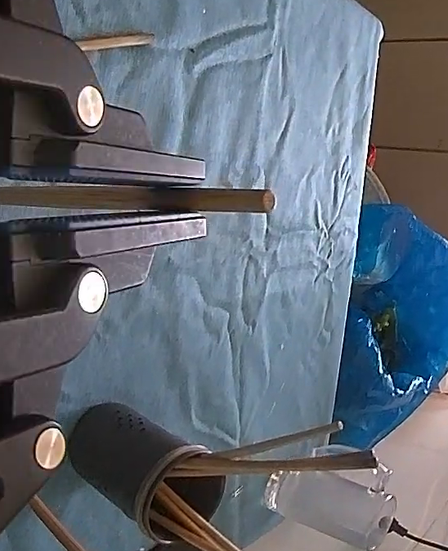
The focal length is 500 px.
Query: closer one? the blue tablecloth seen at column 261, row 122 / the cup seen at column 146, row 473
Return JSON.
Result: {"result": "cup"}
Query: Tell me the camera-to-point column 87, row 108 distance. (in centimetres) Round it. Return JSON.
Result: {"result_cm": 8}
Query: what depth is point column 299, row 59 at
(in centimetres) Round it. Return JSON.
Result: {"result_cm": 48}
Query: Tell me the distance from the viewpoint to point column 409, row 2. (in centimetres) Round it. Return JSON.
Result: {"result_cm": 140}
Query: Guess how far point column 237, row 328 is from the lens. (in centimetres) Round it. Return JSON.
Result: {"result_cm": 51}
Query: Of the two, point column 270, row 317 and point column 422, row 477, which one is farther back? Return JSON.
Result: {"result": "point column 422, row 477"}
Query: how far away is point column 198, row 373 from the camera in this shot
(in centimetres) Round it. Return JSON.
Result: {"result_cm": 48}
